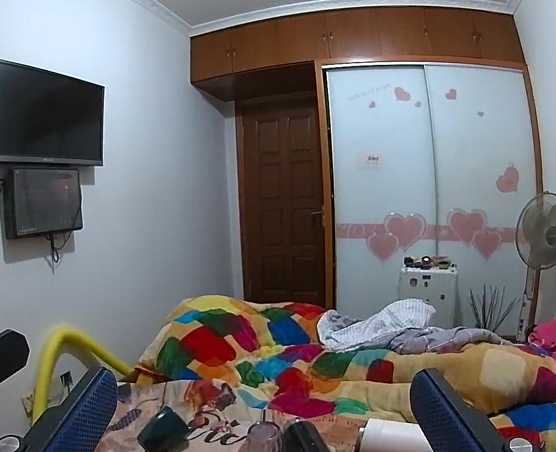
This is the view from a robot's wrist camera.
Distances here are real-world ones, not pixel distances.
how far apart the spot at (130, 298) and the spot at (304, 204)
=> ~1.73 metres
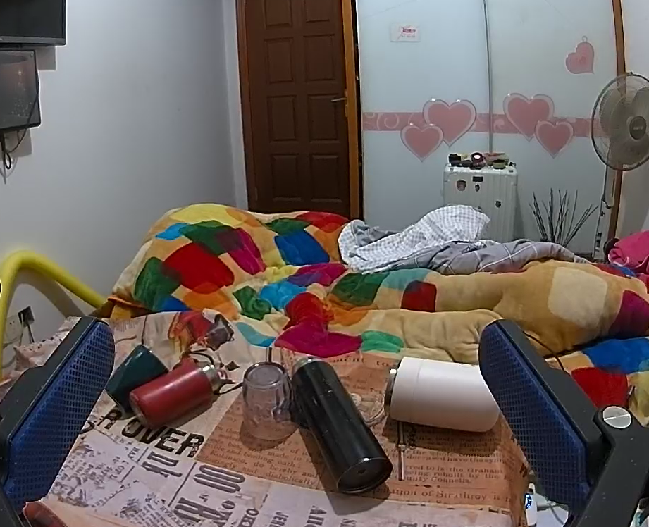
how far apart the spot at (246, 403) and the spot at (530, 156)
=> ~2.11 metres
